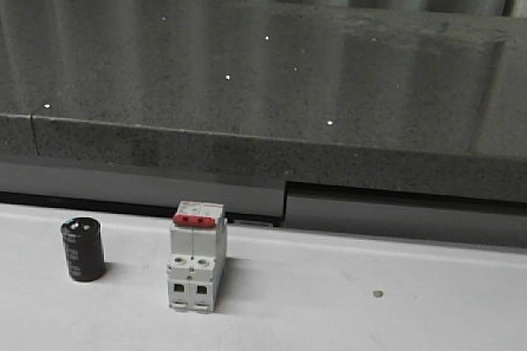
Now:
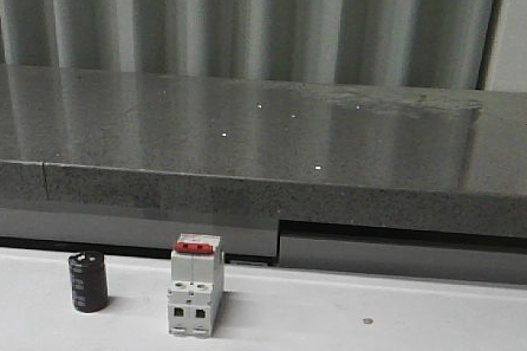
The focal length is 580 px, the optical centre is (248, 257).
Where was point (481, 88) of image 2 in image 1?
[509, 12]
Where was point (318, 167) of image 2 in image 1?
[330, 121]
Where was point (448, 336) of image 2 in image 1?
[461, 312]
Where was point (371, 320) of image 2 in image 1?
[381, 293]
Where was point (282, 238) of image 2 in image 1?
[290, 198]
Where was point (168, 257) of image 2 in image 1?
[168, 218]
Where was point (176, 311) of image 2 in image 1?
[176, 287]
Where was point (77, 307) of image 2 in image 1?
[72, 277]
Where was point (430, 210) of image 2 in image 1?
[450, 174]
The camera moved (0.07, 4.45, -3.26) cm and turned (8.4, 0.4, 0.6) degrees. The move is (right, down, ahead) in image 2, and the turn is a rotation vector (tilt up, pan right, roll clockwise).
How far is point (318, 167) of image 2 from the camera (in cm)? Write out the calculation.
Match in image 1: (330, 121)
Lens distortion: small
With the camera's turn undone = (330, 121) rotated by (-8.4, -0.4, -0.6) degrees = (323, 208)
Disparity in y = 208 − 167 = 41 px
Pixels from centre = 208 − 257 = -49 px
Depth = (focal length × move down − pixels from centre × move ahead) ÷ disparity = (580 × 4.45 − (-49) × (-3.26)) ÷ 41 = (2581 − 159.74) ÷ 41 = 2421.26 ÷ 41 = 59.1 cm
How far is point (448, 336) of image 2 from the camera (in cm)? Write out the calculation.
Match in image 1: (461, 312)
Lens distortion: small
With the camera's turn undone = (461, 312) rotated by (-8.4, -0.4, -0.6) degrees = (463, 397)
Disparity in y = 397 − 336 = 61 px
Pixels from centre = 397 − 257 = 140 px
Depth = (focal length × move down − pixels from centre × move ahead) ÷ disparity = (580 × 4.45 − 140 × (-3.26)) ÷ 61 = (2581 − (-456.4)) ÷ 61 = 3037.4 ÷ 61 = 49.8 cm
